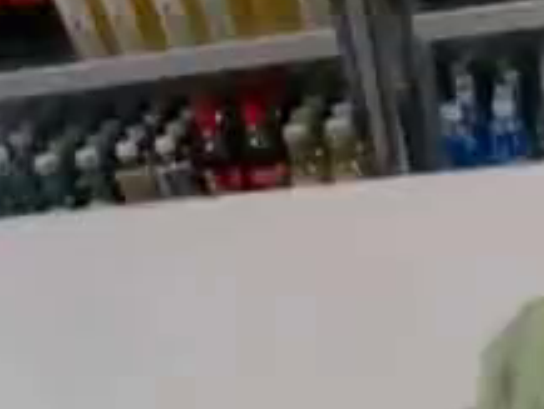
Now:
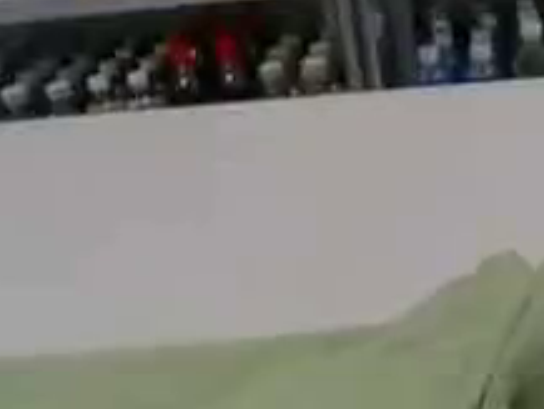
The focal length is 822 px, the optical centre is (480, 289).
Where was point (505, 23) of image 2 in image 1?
[527, 78]
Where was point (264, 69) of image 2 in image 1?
[287, 131]
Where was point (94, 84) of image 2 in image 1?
[122, 150]
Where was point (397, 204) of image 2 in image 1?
[409, 310]
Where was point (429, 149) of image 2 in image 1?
[444, 245]
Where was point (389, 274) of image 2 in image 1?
[400, 394]
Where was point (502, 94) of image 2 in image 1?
[519, 181]
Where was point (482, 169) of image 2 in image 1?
[497, 269]
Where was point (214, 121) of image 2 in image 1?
[228, 215]
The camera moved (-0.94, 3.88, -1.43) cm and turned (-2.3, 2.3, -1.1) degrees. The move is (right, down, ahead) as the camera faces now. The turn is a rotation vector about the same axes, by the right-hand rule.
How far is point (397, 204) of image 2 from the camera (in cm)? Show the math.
Same point in image 1: (409, 310)
Lens distortion: small
With the camera's turn undone = (409, 310) rotated by (2.3, -2.3, 1.1) degrees = (376, 275)
Disparity in y = 275 - 204 = 71 px
Pixels from centre = 275 - 289 = -14 px
Depth = (focal length × move down - pixels from centre × move ahead) / disparity = (822 × 3.88 - (-14) × (-1.43)) / 71 = (3189.36 - 20.02) / 71 = 3169.34 / 71 = 44.6 cm
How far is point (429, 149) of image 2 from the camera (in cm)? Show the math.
Same point in image 1: (444, 245)
Lens distortion: small
With the camera's turn undone = (444, 245) rotated by (2.3, -2.3, 1.1) degrees = (412, 211)
Disparity in y = 211 - 149 = 62 px
Pixels from centre = 211 - 289 = -78 px
Depth = (focal length × move down - pixels from centre × move ahead) / disparity = (822 × 3.88 - (-78) × (-1.43)) / 62 = (3189.36 - 111.54) / 62 = 3077.82 / 62 = 49.6 cm
